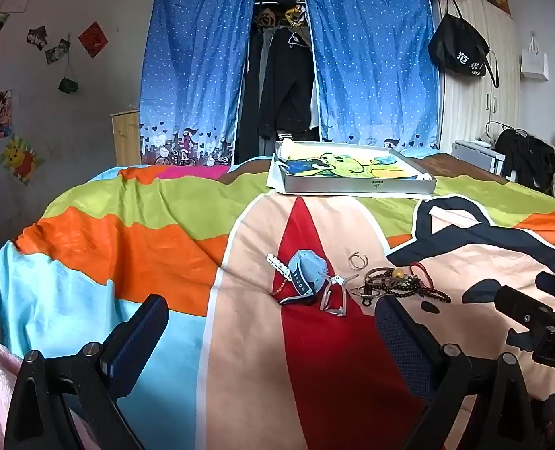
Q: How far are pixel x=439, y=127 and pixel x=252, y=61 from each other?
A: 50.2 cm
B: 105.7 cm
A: B
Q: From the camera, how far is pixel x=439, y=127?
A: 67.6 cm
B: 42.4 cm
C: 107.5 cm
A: C
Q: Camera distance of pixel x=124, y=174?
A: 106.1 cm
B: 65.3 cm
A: B
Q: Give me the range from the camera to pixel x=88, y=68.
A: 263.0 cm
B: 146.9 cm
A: B
